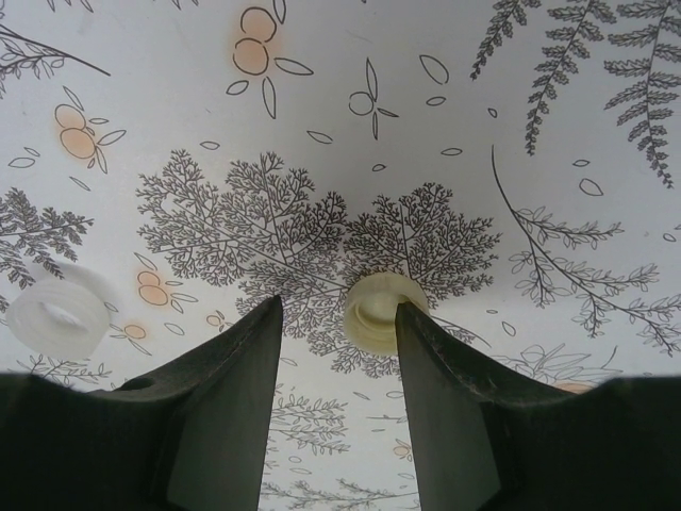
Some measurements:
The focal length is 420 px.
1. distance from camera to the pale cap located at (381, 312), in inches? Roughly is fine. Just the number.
6
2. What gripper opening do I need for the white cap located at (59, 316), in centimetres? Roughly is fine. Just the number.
3
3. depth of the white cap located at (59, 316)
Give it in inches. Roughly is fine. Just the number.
6
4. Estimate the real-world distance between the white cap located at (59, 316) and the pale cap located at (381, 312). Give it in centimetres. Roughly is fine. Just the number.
12
